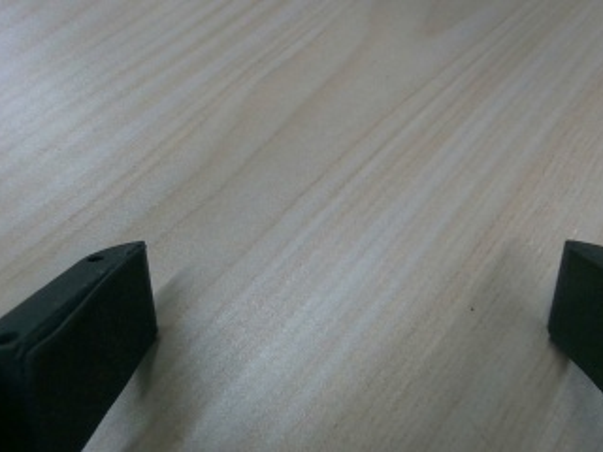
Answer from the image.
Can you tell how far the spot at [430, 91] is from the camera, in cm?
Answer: Maybe 16.6 cm.
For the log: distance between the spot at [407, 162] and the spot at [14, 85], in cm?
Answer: It comes to 16.2 cm.
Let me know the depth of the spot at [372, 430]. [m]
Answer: Depth: 0.111 m.
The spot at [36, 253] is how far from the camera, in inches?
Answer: 5.4 in or so.
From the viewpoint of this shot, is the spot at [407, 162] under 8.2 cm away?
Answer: No.
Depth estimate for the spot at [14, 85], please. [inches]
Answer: I'd estimate 6.8 in.
